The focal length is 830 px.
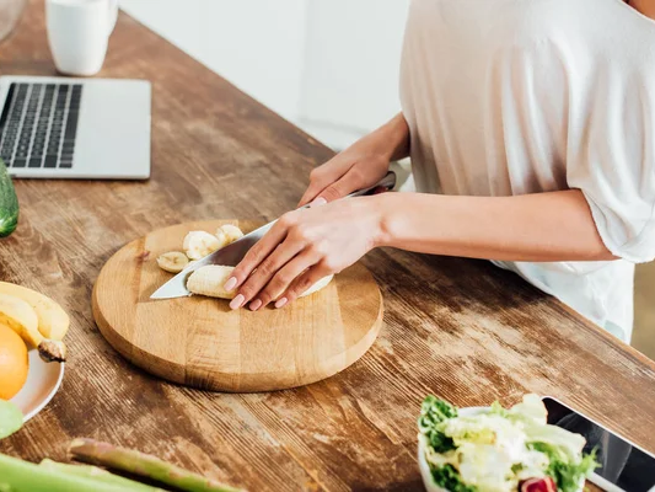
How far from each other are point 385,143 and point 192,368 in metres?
0.63

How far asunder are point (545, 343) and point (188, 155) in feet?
2.63

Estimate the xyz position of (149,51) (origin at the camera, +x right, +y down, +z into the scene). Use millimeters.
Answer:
(-456, -499, 2117)

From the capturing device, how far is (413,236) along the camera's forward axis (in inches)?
47.3

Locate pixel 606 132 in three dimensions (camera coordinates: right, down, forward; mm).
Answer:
(387, -158, 1158)

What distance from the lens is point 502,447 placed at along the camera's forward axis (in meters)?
0.77

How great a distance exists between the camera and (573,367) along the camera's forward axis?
3.80 ft

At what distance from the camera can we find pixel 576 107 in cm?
119

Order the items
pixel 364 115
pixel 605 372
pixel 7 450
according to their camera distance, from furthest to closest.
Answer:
1. pixel 364 115
2. pixel 605 372
3. pixel 7 450

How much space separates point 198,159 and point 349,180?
362 millimetres

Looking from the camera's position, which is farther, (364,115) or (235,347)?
(364,115)

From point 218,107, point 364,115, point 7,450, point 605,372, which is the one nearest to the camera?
point 7,450

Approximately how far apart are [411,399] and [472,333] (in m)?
0.19

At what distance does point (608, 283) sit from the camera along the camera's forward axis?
149 centimetres

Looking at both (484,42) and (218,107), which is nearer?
(484,42)

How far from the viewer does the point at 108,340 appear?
1118mm

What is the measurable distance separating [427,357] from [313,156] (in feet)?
2.08

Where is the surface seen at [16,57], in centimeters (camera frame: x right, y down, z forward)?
(-75, -46, 199)

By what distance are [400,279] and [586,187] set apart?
316 mm

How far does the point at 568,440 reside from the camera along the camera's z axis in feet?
2.64

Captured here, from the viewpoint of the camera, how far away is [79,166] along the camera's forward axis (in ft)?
5.04

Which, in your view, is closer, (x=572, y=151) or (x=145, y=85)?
(x=572, y=151)

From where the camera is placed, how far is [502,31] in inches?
48.0
